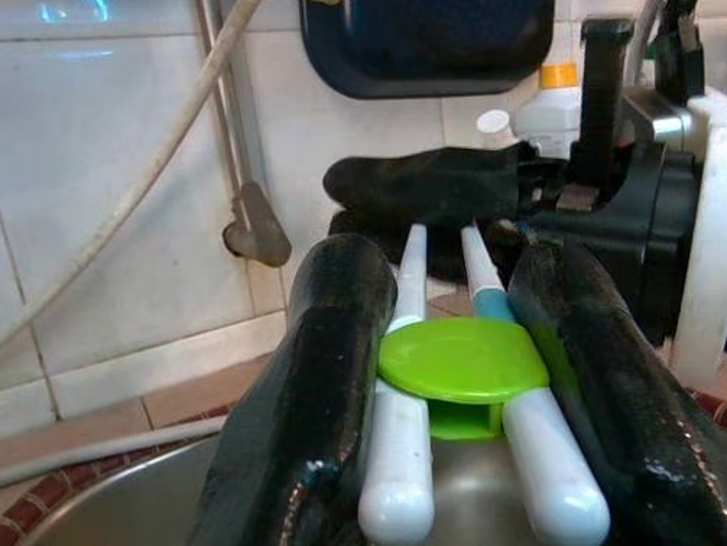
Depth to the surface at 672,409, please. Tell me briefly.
The surface at 672,409 is at a depth of 6.0 cm.
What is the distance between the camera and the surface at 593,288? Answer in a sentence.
Seen from the camera, the surface at 593,288 lies at a depth of 7.9 cm.
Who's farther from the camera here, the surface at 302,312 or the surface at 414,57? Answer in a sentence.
Between the surface at 302,312 and the surface at 414,57, the greater distance from the camera belongs to the surface at 414,57.
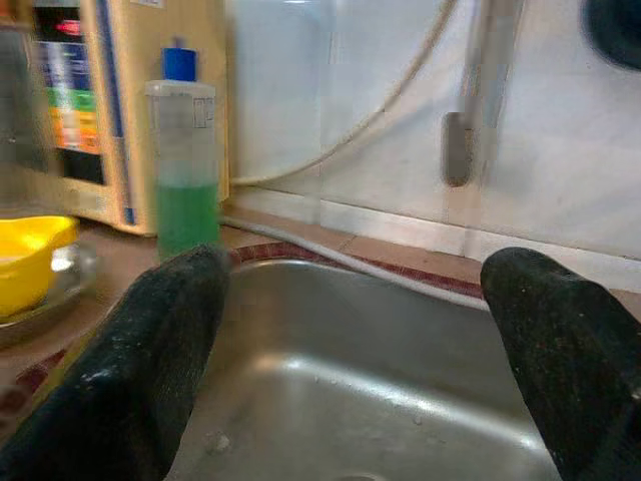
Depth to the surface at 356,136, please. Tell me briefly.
The surface at 356,136 is at a depth of 46.0 cm.
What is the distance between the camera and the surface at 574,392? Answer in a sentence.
Seen from the camera, the surface at 574,392 lies at a depth of 6.7 cm.
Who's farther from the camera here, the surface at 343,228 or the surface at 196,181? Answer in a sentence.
Between the surface at 343,228 and the surface at 196,181, the greater distance from the camera belongs to the surface at 343,228.
